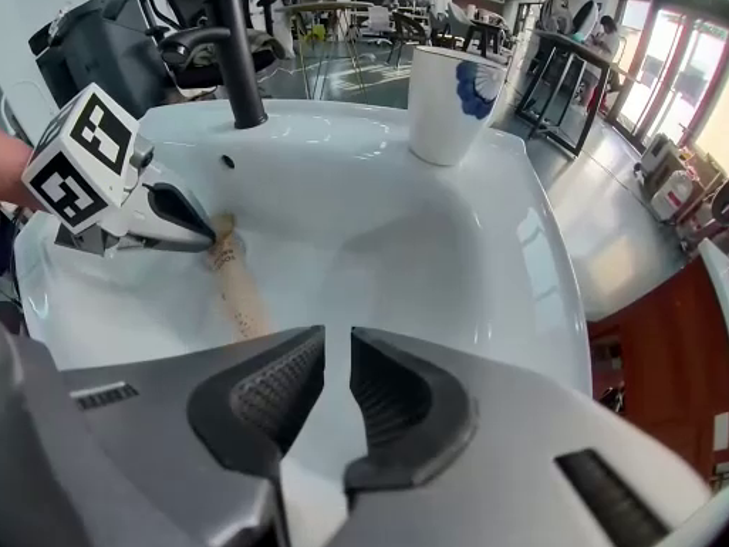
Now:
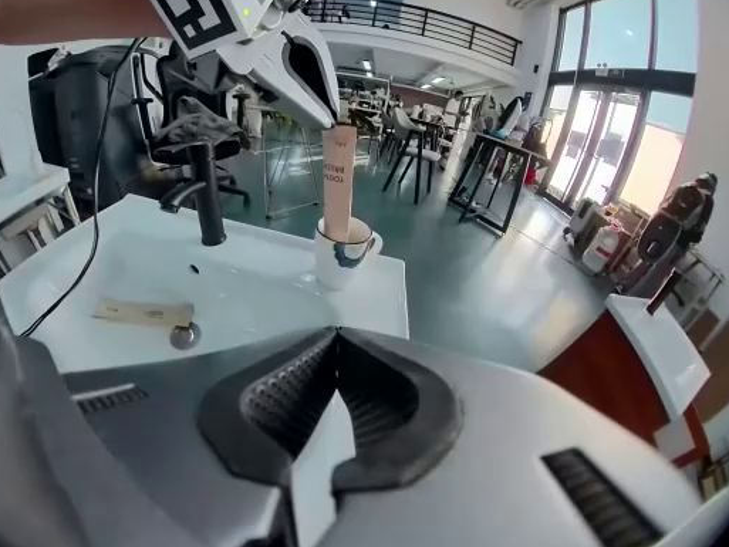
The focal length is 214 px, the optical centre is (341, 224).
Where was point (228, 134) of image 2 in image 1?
[258, 44]
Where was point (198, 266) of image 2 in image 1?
[232, 157]
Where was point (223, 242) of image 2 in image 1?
[264, 122]
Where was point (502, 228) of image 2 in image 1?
[574, 150]
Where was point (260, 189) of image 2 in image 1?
hidden
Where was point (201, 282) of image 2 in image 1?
[238, 180]
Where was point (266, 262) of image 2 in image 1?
[327, 136]
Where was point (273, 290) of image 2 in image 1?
[342, 173]
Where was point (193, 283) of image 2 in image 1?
[229, 183]
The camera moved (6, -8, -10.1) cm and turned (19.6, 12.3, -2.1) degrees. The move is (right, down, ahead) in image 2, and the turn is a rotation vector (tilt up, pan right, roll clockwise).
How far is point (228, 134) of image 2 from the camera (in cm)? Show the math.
Same point in image 1: (258, 44)
Lens distortion: too large to triangulate
Depth ≈ 112.2 cm
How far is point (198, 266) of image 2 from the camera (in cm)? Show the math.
Same point in image 1: (232, 157)
Lens distortion: too large to triangulate
Depth ≈ 33.0 cm
